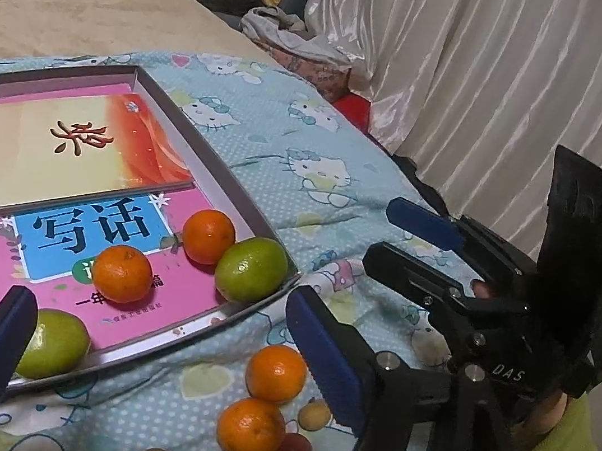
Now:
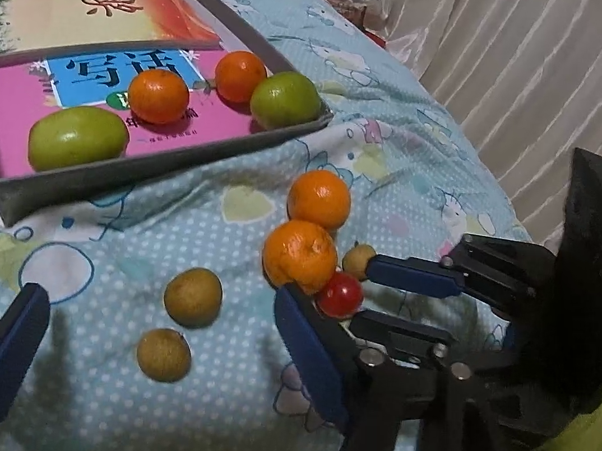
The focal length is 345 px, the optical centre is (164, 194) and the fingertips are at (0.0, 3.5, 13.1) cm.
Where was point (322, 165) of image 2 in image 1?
[282, 336]
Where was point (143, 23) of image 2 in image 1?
[113, 163]
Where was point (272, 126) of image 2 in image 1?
[235, 301]
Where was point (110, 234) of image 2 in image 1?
[78, 412]
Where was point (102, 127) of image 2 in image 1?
[65, 337]
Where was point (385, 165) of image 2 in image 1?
[354, 308]
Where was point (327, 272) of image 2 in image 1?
[276, 445]
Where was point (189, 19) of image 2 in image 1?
[161, 151]
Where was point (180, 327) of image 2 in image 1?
out of view
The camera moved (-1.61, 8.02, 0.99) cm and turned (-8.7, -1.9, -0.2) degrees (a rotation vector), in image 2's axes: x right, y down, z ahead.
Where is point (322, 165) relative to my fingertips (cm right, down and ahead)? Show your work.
Same point in image 1: (282, 336)
Lens distortion: too large to triangulate
Depth by eye ≈ 22.0 cm
Right of the camera ≈ 10.9 cm
Down from the camera ≈ -2.0 cm
From the fingertips = (right, down, depth) - fingertips = (10.9, -2.0, 22.0) - (0.0, 3.5, 13.1) = (10.9, -5.5, 8.9) cm
Between the fingers? no
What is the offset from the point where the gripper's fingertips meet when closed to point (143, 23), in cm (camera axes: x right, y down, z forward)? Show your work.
Same point in image 1: (113, 163)
Lens distortion: too large to triangulate
Depth by eye ≈ 27.8 cm
Right of the camera ≈ -1.8 cm
Down from the camera ≈ -15.2 cm
From the fingertips = (right, down, depth) - fingertips = (-1.8, -15.2, 27.8) - (0.0, 3.5, 13.1) = (-1.8, -18.7, 14.7) cm
Between the fingers? no
